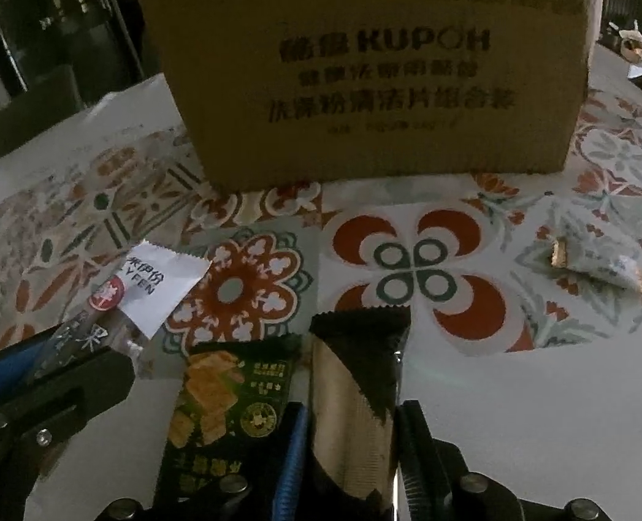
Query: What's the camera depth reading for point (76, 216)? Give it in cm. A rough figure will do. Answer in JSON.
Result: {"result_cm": 30}
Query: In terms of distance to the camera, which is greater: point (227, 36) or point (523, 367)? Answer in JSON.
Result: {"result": "point (227, 36)"}
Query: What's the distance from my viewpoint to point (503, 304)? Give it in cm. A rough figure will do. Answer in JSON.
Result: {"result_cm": 15}
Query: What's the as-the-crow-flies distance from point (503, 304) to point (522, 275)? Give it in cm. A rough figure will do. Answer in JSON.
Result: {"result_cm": 2}
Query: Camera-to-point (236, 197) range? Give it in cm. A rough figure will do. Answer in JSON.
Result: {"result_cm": 24}
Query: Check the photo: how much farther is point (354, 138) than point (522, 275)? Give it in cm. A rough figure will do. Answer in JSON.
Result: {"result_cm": 5}
